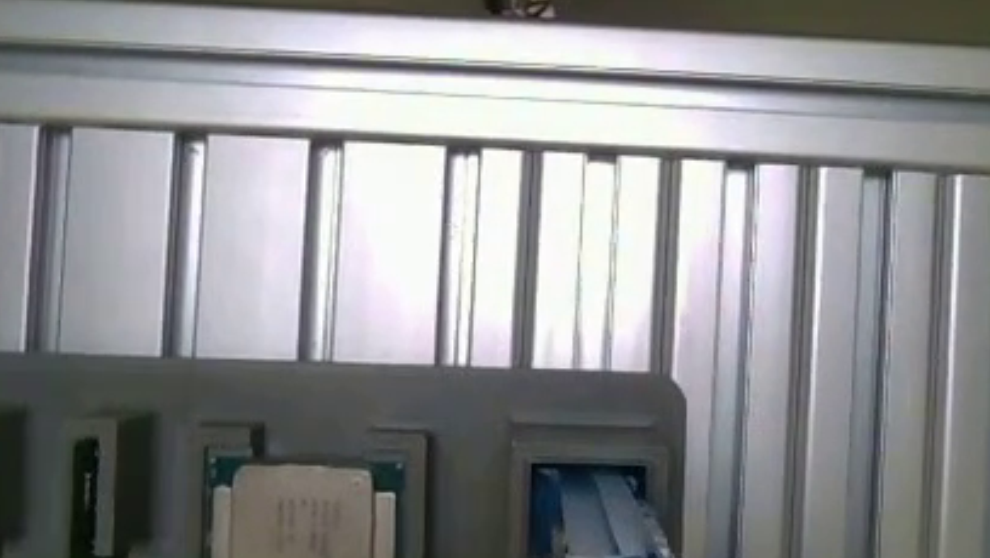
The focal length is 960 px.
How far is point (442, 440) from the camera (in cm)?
26.3
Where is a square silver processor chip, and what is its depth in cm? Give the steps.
Pixel: (299, 549)
Opposite edges: (229, 544), (372, 544)
Size in pixels = 372 - 229 = 143 px
Actual size: about 3.7 cm
Distance from the camera = focal length * actual size / size in pixels = 960 * 3.7 / 143 = 24.8 cm
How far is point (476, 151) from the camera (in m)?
0.277
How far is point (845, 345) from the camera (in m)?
0.275
